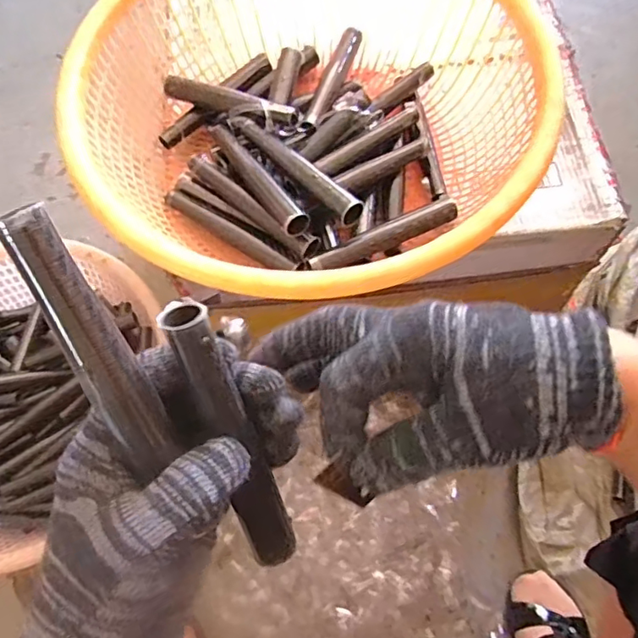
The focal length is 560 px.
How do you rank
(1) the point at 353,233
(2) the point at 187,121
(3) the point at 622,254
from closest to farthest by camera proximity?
(1) the point at 353,233 → (2) the point at 187,121 → (3) the point at 622,254

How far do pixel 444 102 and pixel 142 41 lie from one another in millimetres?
307

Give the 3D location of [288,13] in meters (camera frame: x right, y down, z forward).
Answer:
(-0.033, -0.327, 0.604)

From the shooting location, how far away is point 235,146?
529 millimetres

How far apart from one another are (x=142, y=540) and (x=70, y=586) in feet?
0.12

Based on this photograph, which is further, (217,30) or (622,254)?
(622,254)

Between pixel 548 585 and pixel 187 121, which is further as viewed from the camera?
pixel 548 585

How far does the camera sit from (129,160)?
0.52 m

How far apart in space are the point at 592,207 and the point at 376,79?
266 mm

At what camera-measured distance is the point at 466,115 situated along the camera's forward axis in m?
0.56

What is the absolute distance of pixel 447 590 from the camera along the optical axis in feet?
2.21

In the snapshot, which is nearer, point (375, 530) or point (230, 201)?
point (230, 201)

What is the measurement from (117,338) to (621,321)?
0.72 metres

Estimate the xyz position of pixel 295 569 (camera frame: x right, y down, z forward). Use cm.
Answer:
(-2.7, 28.9, 65.3)

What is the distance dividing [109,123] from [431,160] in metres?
0.30

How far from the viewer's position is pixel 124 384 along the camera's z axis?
21.9 cm

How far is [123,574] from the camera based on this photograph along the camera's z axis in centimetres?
20.6

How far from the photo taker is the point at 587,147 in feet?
1.88

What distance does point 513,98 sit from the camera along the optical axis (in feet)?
1.67

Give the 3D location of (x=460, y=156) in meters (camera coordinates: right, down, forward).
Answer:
(0.141, -0.162, 0.564)

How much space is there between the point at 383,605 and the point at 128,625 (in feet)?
1.66

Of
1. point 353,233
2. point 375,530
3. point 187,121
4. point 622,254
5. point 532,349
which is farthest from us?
point 622,254

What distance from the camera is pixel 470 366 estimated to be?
0.732 feet
